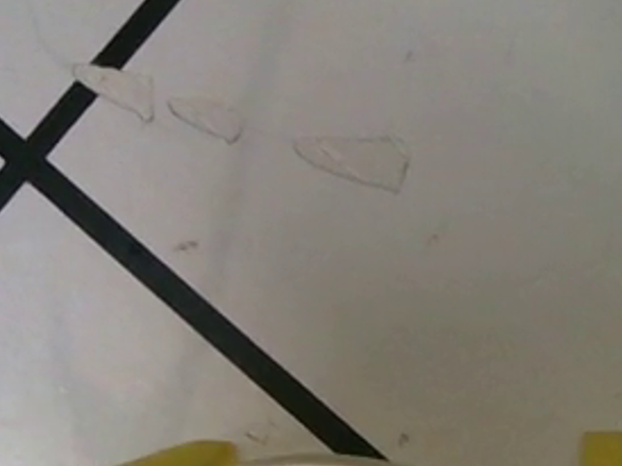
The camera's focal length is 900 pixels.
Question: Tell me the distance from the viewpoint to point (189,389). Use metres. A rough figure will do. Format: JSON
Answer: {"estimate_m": 0.12}

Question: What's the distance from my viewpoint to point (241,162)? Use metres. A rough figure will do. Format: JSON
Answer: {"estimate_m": 0.12}

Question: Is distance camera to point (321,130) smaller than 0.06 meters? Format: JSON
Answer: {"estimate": false}

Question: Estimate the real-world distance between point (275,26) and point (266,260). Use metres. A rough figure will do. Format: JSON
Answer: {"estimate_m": 0.03}

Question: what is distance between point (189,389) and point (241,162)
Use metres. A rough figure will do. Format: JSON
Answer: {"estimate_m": 0.03}

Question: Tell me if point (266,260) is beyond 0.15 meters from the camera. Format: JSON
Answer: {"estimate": false}

